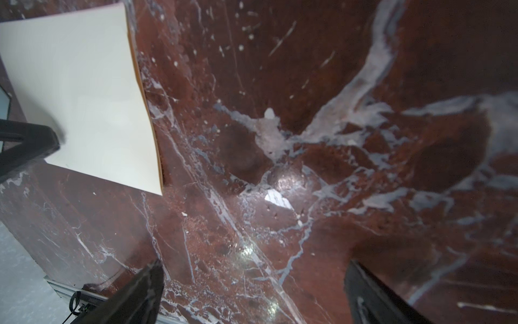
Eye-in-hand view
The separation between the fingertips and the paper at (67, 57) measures 17.4 cm.
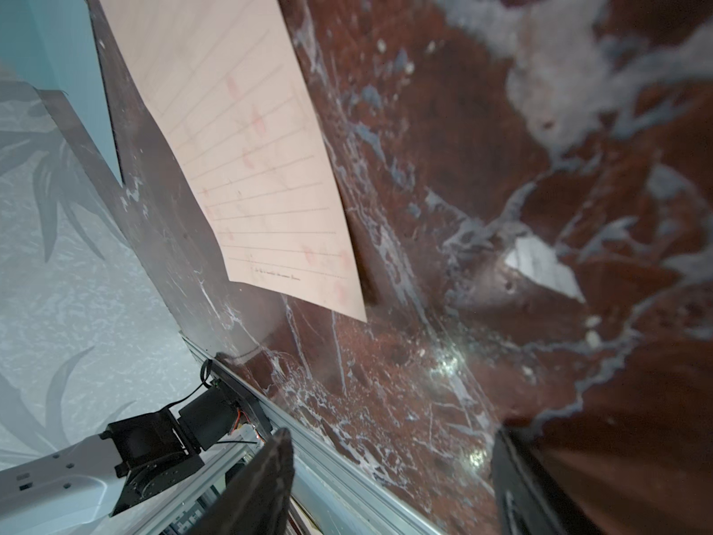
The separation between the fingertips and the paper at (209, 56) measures 14.2 cm.
